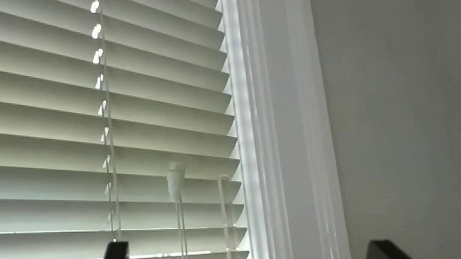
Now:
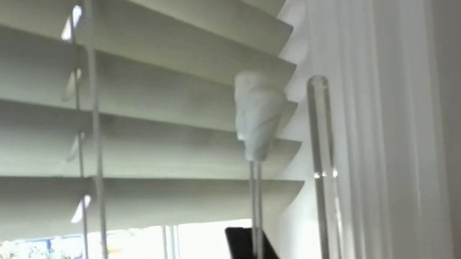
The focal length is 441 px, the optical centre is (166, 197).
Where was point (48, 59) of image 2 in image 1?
[96, 180]
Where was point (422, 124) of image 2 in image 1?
[322, 191]
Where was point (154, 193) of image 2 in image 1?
[148, 238]
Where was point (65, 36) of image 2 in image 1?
[104, 169]
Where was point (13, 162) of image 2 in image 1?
[82, 225]
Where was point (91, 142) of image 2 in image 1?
[116, 215]
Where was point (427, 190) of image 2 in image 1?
[327, 231]
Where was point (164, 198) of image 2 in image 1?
[153, 240]
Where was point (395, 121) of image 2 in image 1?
[298, 191]
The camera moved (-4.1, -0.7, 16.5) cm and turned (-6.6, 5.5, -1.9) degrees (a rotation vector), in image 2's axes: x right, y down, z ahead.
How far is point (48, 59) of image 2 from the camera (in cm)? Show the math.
In image 1: (96, 180)
Lens distortion: small
With the camera's turn undone = (96, 180) rotated by (6.6, -5.5, 1.9) degrees = (52, 125)
Parallax in y = 125 - 59 = 66 px
Pixels from centre = 125 - 197 = -72 px
Depth = (focal length * move down - pixels from centre * move ahead) / parallax = (441 * (-0.7) - (-72) * 16.5) / 66 = (-308.7 - (-1188)) / 66 = 879.3 / 66 = 13.3 cm
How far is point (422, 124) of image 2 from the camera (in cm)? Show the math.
In image 1: (322, 191)
Lens distortion: small
With the camera's turn undone = (322, 191) rotated by (6.6, -5.5, 1.9) degrees = (278, 145)
Parallax in x = 278 - 422 = -144 px
Pixels from centre = 278 - 166 = 112 px
Depth = (focal length * move right - pixels from centre * move ahead) / parallax = (441 * (-4.1) - 112 * 16.5) / (-144) = (-1808.1 - 1848) / (-144) = -3656.1 / (-144) = 25.4 cm
